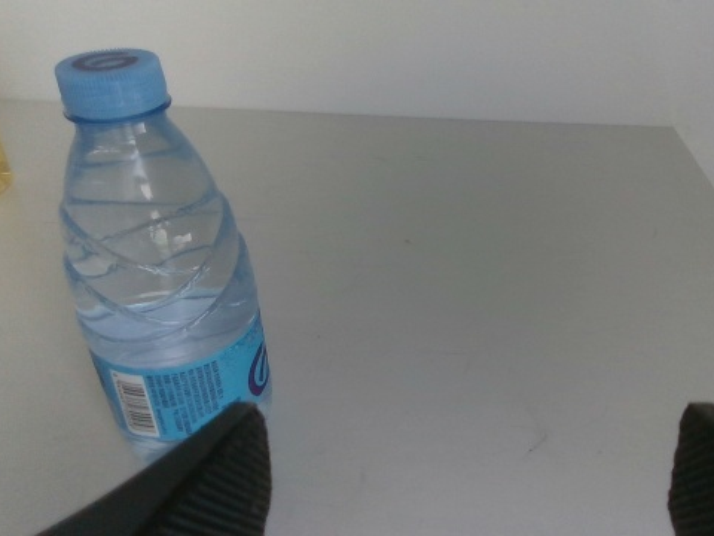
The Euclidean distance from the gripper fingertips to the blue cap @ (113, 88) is 160mm.
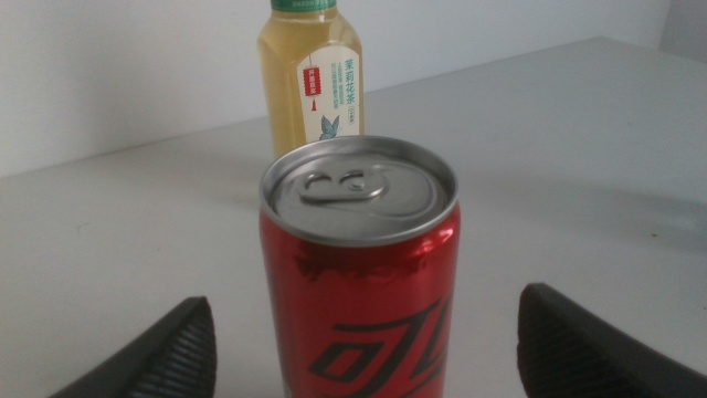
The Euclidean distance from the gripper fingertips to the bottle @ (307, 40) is 228mm.
